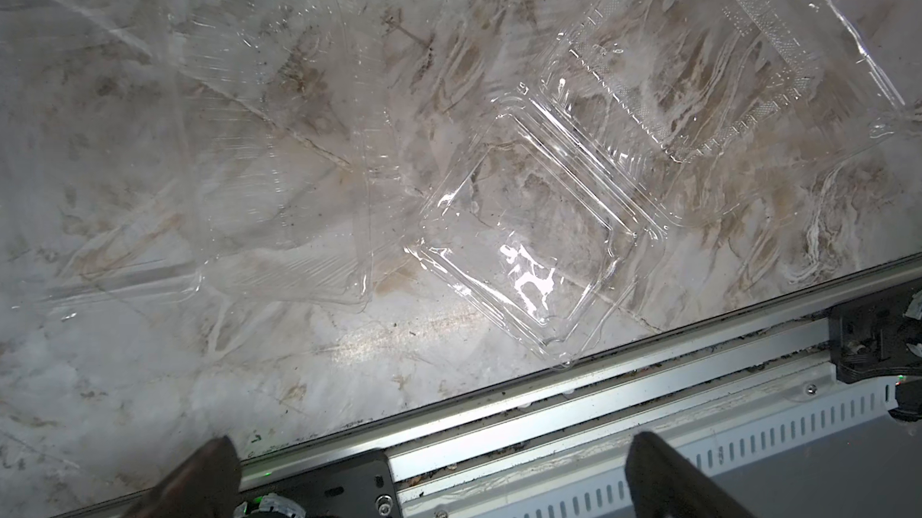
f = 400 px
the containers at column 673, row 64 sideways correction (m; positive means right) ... 0.19
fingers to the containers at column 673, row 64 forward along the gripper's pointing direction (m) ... 0.27
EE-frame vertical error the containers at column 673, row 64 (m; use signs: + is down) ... -0.05
